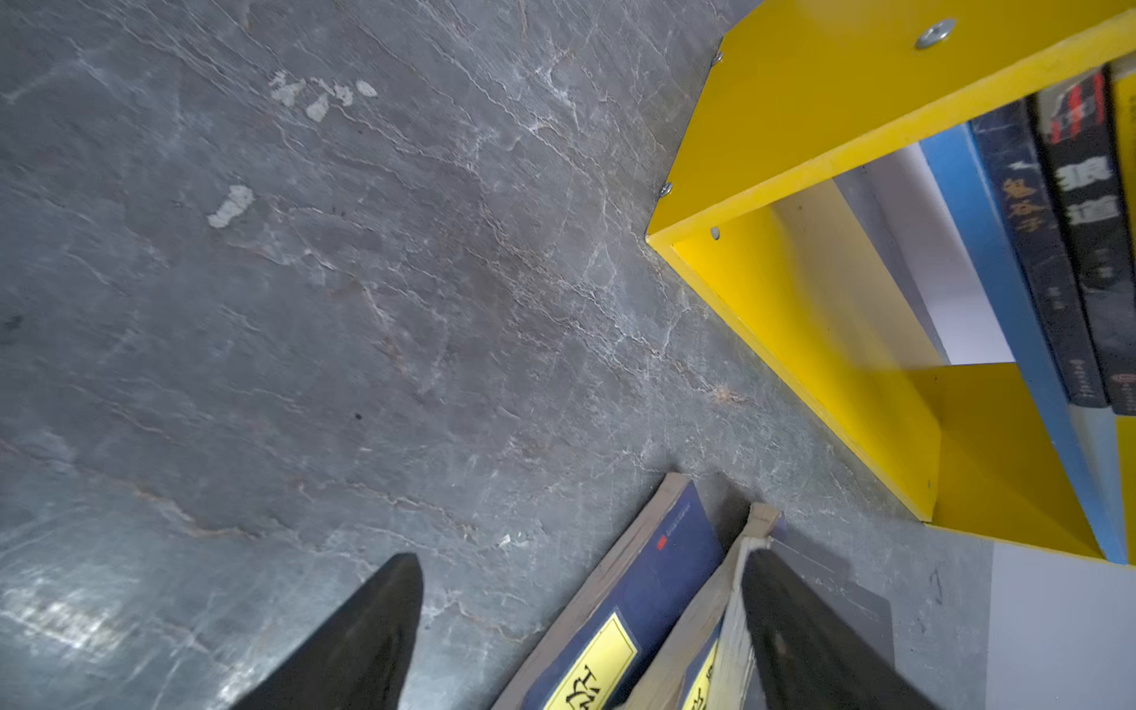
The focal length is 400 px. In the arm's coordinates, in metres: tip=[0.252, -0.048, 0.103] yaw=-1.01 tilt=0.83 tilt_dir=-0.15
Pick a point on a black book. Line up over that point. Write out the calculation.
Black book: at (1003, 136)
Where the gripper would land: (442, 502)
Error right in the picture ~ 0.132 m
Error up in the picture ~ 0.122 m
Picture right, in the arm's axes = (cos(yaw), sin(yaw)) = (cos(-1.01), sin(-1.01)) = (0.532, -0.847)
Picture up, in the arm's axes = (-sin(yaw), cos(yaw)) = (0.847, 0.532)
Move = error right * picture right + error up * picture up = 0.132 * (0.532, -0.847) + 0.122 * (0.847, 0.532) = (0.174, -0.047) m
Target = tip + move = (0.252, -0.048) + (0.174, -0.047) = (0.426, -0.095) m
Distance to move = sqrt(0.174**2 + (-0.047)**2) = 0.180 m
Lined up to begin with (within 0.02 m)? 0.180 >= 0.02, so no
